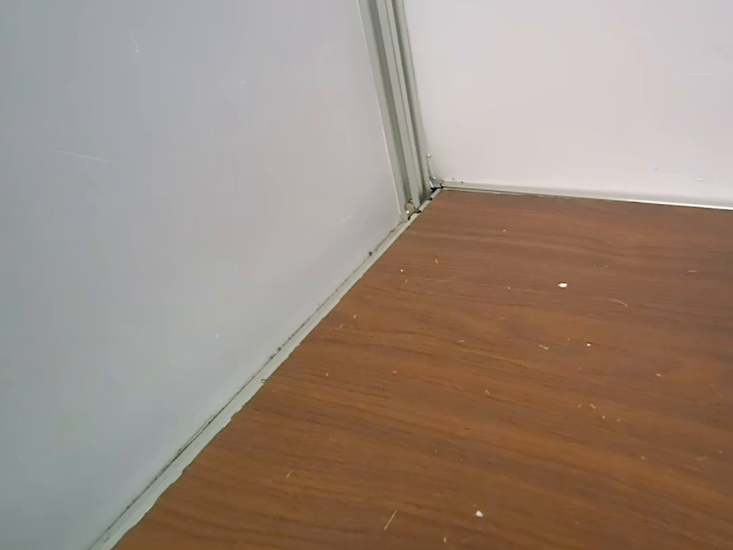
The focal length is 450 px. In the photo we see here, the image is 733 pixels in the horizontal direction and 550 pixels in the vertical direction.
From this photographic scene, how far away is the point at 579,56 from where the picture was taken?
1.271ft

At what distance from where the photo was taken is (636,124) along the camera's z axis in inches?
15.18

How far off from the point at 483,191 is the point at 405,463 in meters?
0.318

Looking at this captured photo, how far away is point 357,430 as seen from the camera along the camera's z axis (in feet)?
0.857

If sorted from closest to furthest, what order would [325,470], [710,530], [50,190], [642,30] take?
[710,530], [325,470], [50,190], [642,30]

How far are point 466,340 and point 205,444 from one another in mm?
169

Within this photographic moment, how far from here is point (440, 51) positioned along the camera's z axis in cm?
45.9

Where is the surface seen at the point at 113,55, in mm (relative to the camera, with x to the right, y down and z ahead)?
(-128, -109, 292)

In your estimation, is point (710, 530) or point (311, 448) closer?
point (710, 530)

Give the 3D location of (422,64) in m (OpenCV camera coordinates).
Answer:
(0.062, -0.200, 0.480)

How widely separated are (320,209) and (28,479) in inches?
10.16

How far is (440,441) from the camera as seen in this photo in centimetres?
24.0

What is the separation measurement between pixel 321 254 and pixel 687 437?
12.94 inches

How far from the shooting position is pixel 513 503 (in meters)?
0.197

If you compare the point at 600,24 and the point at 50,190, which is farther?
the point at 600,24

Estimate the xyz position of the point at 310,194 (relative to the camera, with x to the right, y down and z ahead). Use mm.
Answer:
(-42, -63, 423)

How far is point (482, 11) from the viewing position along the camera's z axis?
41.7cm

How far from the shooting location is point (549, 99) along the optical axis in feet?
1.382

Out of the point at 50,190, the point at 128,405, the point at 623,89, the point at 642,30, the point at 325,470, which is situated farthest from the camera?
the point at 623,89

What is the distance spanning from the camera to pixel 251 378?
1.245 ft

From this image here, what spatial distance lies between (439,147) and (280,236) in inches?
8.56

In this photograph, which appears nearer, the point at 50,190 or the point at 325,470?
the point at 325,470

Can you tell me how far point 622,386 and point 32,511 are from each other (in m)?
0.316
